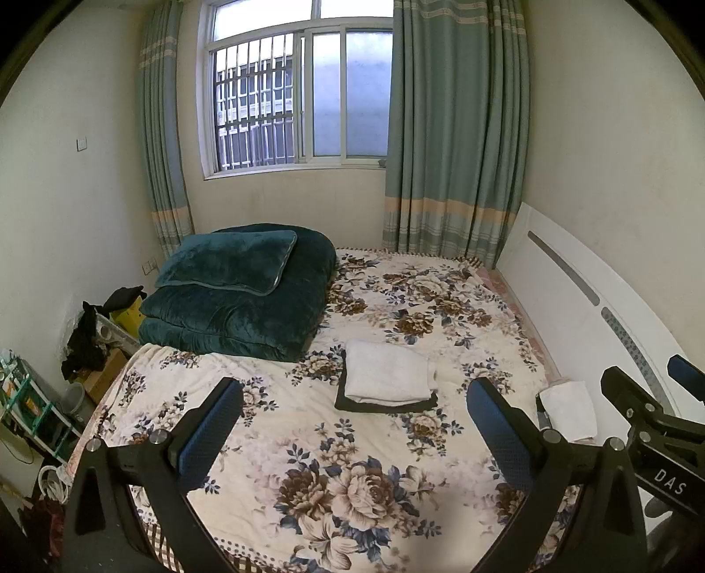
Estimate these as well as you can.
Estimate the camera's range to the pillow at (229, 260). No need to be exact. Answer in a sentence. From where the picture was taken, the pillow at (229, 260) is about 102cm away.
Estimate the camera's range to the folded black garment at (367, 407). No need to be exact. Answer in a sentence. From where the picture was taken, the folded black garment at (367, 407) is about 74cm away.
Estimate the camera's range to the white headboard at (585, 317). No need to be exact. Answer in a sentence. From where the picture was taken, the white headboard at (585, 317) is about 75cm away.
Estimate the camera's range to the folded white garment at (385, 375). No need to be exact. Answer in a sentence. From where the picture was taken, the folded white garment at (385, 375) is about 76cm away.
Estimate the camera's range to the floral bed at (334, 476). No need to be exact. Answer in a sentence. From where the picture was taken, the floral bed at (334, 476) is about 57cm away.
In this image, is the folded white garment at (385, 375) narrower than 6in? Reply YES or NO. NO
